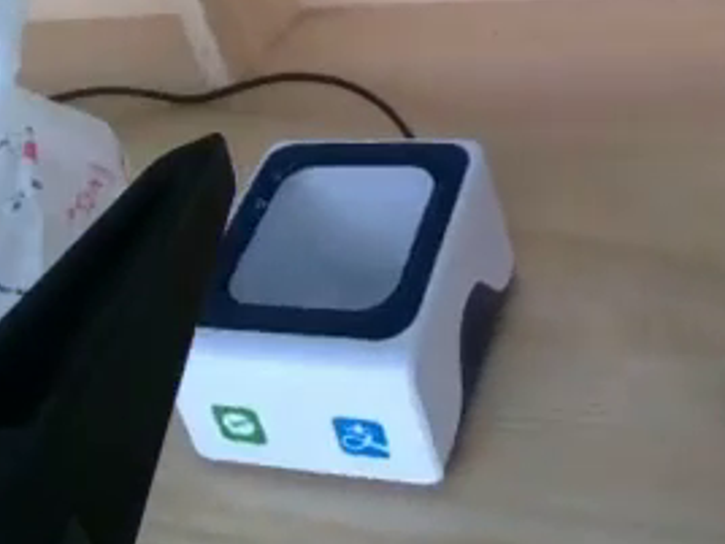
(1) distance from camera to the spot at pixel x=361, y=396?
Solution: roughly 28.3 cm
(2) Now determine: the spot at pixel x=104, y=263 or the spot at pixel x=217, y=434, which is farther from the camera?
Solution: the spot at pixel x=217, y=434
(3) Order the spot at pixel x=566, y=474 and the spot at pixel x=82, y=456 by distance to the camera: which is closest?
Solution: the spot at pixel x=82, y=456
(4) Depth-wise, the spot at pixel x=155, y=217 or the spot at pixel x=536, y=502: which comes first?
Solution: the spot at pixel x=155, y=217
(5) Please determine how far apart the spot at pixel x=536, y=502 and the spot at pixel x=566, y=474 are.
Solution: roughly 1.3 cm
